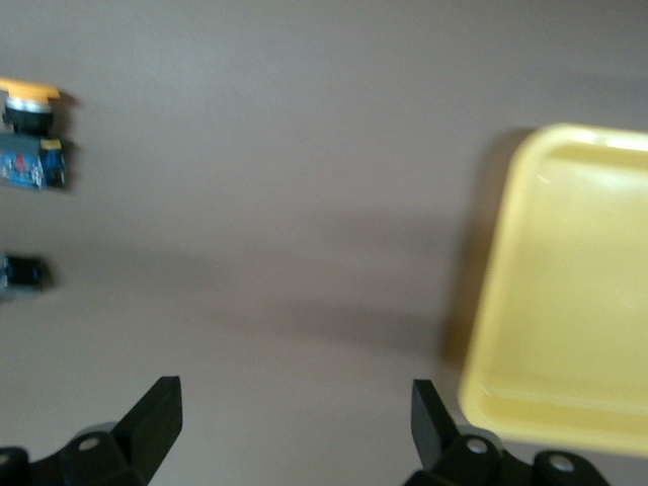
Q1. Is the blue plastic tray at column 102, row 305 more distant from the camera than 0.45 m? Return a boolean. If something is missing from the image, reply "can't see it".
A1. can't see it

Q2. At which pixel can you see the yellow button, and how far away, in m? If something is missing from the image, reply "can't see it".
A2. column 30, row 137, 0.297 m

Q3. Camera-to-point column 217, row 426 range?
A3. 0.380 m

